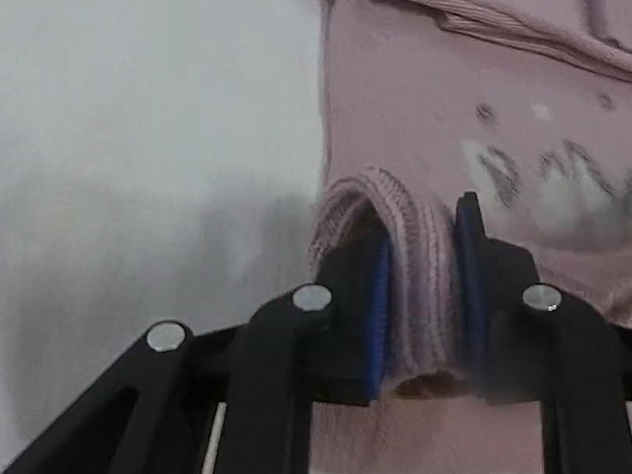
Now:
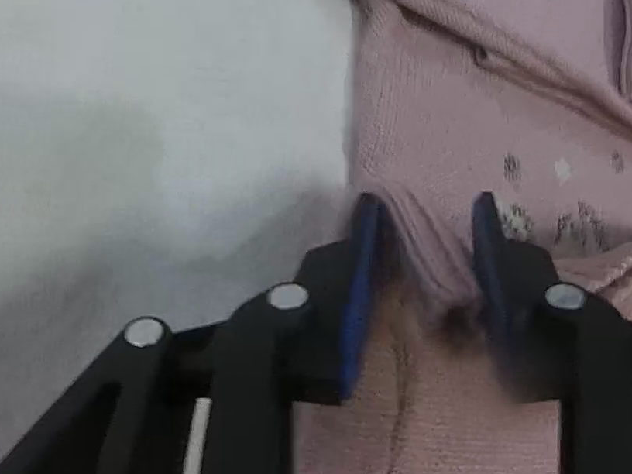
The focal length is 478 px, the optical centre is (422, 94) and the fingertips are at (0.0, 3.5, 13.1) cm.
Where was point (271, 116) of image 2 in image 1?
[257, 95]
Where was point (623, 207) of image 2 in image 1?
[616, 142]
